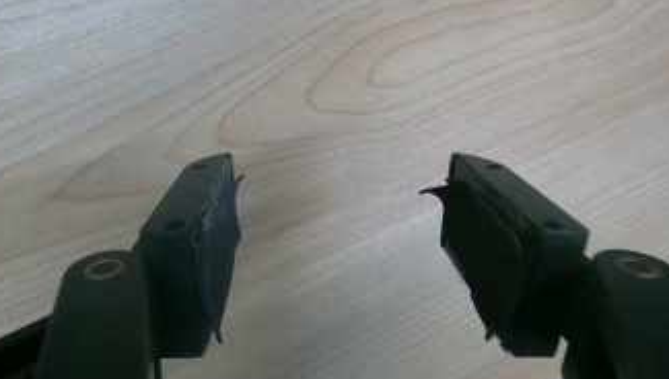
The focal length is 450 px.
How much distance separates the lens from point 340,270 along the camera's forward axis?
0.471 ft

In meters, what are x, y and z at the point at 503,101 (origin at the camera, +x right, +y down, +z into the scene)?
(0.059, -0.031, 0.161)

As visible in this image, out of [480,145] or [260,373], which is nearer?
[260,373]

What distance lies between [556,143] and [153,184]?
14.1cm

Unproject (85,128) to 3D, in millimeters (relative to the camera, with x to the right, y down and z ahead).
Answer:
(-69, -17, 119)

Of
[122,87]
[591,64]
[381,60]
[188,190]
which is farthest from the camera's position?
[591,64]

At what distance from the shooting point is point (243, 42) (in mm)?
132

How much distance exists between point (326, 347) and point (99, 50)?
0.11 m

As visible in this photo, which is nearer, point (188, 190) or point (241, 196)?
point (188, 190)

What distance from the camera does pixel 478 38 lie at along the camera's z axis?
0.16 m

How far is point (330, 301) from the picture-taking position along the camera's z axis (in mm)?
143

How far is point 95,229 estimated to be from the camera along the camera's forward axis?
0.396ft

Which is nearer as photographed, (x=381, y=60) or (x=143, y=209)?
(x=143, y=209)

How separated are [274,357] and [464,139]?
0.314ft

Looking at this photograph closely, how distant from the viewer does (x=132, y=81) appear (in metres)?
0.12

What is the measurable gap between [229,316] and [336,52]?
0.09 metres

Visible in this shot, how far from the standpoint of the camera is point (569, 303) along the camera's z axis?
7.9 cm

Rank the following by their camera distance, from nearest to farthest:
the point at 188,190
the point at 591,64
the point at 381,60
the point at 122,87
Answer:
the point at 188,190 → the point at 122,87 → the point at 381,60 → the point at 591,64

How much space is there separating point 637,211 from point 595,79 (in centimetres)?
5.5

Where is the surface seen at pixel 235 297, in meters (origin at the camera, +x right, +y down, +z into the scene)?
(-0.030, 0.033, 0.133)

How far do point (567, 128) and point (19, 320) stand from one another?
0.19m

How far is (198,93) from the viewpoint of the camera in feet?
0.42

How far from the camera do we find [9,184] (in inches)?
4.47
